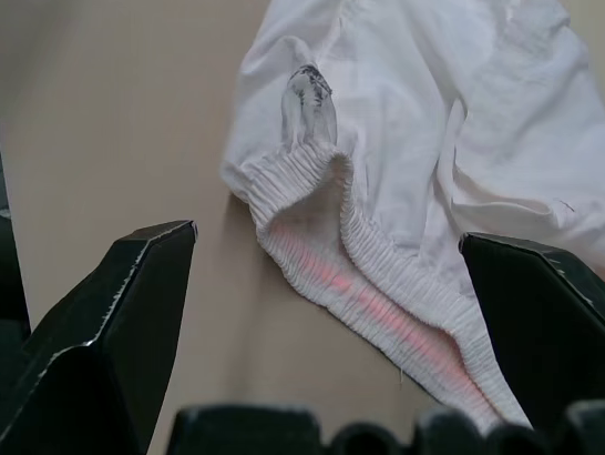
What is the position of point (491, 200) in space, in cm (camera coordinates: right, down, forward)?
(11.0, -1.6, 25.4)

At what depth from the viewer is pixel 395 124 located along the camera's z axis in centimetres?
27.9

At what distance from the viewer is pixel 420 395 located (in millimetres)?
202

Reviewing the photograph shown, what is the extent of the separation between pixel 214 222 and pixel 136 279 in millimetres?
165

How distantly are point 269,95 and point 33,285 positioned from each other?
0.152 m

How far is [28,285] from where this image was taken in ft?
0.640

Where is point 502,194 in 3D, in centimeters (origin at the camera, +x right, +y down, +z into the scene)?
(11.8, -1.9, 25.5)

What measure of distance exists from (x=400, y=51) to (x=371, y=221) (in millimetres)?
142

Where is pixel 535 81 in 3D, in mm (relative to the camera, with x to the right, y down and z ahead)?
(157, -98, 289)

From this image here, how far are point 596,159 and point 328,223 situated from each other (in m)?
0.183

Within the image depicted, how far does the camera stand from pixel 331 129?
0.213 m

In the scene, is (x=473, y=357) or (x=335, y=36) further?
(x=335, y=36)

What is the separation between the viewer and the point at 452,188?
257 mm

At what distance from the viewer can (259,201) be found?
0.210 m

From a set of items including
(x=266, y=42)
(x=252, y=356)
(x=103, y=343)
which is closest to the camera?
(x=103, y=343)

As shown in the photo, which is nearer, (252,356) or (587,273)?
(587,273)

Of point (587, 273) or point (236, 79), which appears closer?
point (587, 273)

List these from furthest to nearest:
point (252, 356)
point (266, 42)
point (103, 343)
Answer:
1. point (266, 42)
2. point (252, 356)
3. point (103, 343)

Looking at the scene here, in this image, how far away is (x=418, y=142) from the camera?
274 millimetres

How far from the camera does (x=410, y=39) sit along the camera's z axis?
12.44 inches

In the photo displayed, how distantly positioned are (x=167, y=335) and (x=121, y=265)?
1.7 cm

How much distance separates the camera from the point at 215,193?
0.238 meters

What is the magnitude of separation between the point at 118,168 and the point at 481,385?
0.699ft
